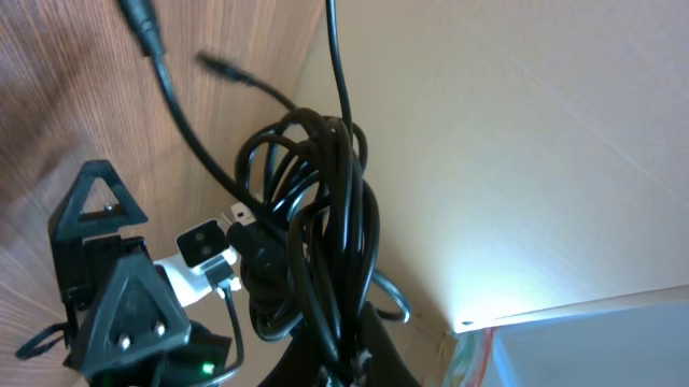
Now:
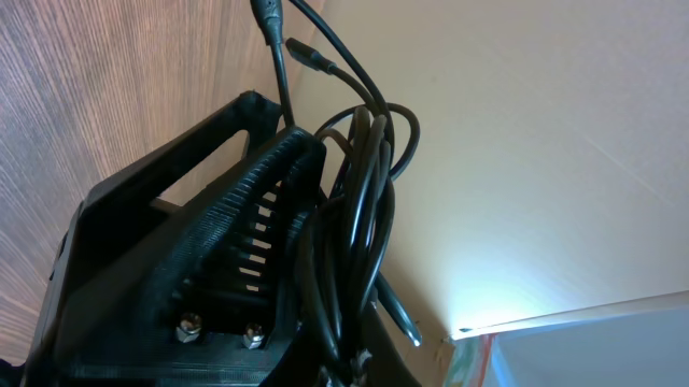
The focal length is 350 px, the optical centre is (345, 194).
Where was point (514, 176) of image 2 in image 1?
[517, 170]
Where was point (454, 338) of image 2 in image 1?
[456, 331]
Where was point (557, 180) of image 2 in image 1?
[561, 173]
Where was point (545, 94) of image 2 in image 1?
[550, 86]
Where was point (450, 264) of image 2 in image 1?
[452, 258]
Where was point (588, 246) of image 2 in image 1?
[591, 240]
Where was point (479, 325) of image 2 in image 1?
[481, 318]
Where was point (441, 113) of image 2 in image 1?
[445, 106]
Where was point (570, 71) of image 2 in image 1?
[575, 63]
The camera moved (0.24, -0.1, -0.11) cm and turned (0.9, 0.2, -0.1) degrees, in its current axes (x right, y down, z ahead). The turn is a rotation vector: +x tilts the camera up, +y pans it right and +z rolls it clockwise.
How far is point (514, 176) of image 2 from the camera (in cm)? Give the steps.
Same point in image 1: (517, 170)
Lens distortion: small
Corrected for the turn = (517, 170) rotated by (-0.9, -0.2, 0.1) degrees = (515, 176)
Parallax in x = 515 − 514 = 1 px, too small to triangulate
Estimated depth ≈ 56.1 cm
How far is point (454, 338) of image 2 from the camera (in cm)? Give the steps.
Same point in image 1: (456, 331)
Lens distortion: small
Corrected for the turn = (456, 331) rotated by (-0.9, -0.2, 0.1) degrees = (455, 337)
Parallax in x = 455 − 454 = 1 px, too small to triangulate
Estimated depth ≈ 106.7 cm
